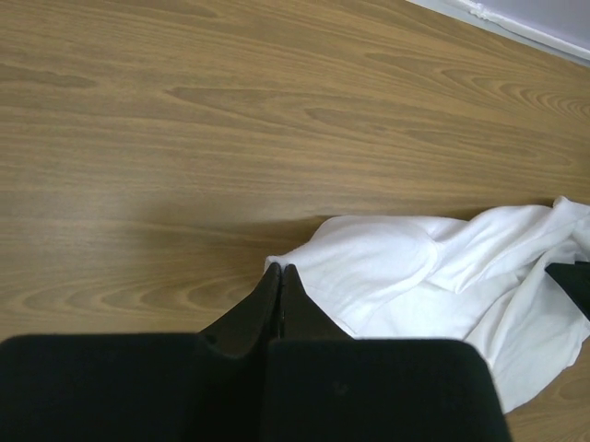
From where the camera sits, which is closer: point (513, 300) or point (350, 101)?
point (350, 101)

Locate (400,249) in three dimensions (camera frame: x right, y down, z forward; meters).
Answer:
(0.093, 0.021, 0.324)

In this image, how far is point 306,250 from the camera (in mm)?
293

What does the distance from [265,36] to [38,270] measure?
264 millimetres

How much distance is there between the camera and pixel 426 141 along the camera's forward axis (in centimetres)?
38.9

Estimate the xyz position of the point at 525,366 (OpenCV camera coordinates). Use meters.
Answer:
(0.272, 0.169, 0.426)

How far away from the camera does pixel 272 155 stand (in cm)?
32.4

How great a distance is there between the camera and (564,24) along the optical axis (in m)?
0.448

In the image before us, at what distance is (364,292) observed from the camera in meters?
0.325

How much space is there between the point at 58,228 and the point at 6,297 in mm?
58

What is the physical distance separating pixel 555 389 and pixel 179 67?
58.0cm

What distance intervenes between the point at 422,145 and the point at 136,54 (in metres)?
0.286

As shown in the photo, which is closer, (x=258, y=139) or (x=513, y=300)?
(x=258, y=139)

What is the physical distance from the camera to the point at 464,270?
1.226 feet

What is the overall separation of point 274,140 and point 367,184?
0.104 m

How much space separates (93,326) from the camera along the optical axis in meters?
0.271

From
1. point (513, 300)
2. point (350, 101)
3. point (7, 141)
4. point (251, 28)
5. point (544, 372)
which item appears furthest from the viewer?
point (544, 372)

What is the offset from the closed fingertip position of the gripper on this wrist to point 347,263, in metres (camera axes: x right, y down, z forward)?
(0.049, 0.014, 0.161)

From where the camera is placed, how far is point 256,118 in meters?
0.319

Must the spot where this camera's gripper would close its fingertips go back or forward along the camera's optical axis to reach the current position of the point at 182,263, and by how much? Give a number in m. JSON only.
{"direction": "forward", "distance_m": 0.146}

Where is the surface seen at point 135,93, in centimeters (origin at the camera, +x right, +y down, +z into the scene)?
(-12.7, -10.4, 28.2)

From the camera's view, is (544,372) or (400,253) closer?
(400,253)

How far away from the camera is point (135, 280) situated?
0.923 feet

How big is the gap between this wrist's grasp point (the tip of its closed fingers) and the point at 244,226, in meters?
0.171

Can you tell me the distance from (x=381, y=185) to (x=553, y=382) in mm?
363

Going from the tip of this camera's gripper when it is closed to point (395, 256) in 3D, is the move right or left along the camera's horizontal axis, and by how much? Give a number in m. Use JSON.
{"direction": "right", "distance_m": 0.095}

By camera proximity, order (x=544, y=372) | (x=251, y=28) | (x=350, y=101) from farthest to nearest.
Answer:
(x=544, y=372) > (x=350, y=101) > (x=251, y=28)
